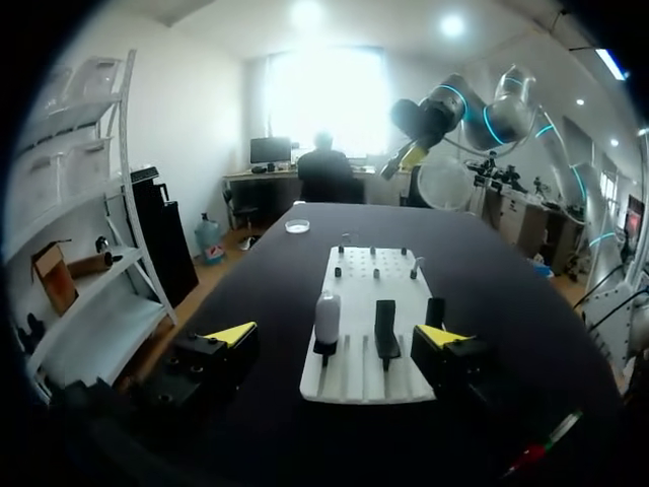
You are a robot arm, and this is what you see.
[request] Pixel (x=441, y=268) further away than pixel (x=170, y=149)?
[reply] No.
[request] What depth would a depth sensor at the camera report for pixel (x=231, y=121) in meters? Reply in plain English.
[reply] The depth of pixel (x=231, y=121) is 2.15 metres.
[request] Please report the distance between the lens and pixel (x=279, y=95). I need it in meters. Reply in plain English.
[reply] Pixel (x=279, y=95) lies at roughly 2.36 metres from the camera.
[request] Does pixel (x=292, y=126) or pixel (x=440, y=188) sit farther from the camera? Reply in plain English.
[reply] Looking at pixel (x=292, y=126) and pixel (x=440, y=188), the one further back is pixel (x=292, y=126).
